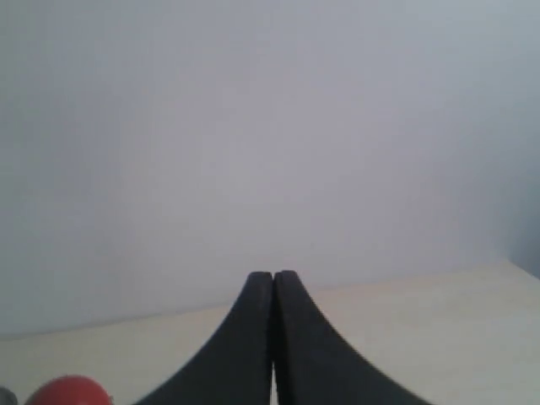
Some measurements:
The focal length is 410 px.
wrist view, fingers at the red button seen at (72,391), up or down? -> Down.
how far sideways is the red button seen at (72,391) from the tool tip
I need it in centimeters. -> Left by 20.0 centimetres.
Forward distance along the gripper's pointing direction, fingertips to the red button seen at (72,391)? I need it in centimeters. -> About 23.1 centimetres.
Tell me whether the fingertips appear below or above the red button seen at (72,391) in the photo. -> Above.
